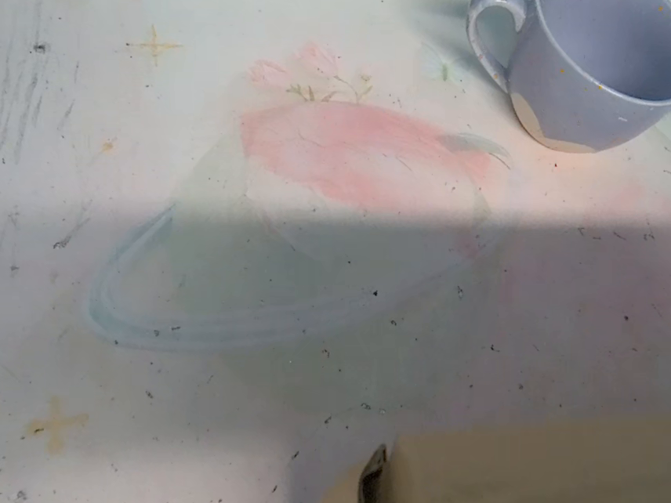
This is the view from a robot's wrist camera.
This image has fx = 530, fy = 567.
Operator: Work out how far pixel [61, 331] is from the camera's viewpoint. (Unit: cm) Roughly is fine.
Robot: 27 cm
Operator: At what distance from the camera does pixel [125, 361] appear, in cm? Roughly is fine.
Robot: 27 cm
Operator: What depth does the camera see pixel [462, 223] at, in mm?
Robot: 330 mm
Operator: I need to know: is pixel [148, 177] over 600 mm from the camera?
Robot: No
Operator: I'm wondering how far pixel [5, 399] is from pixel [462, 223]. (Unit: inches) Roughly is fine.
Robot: 10 in
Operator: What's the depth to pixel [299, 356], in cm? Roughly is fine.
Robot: 28 cm
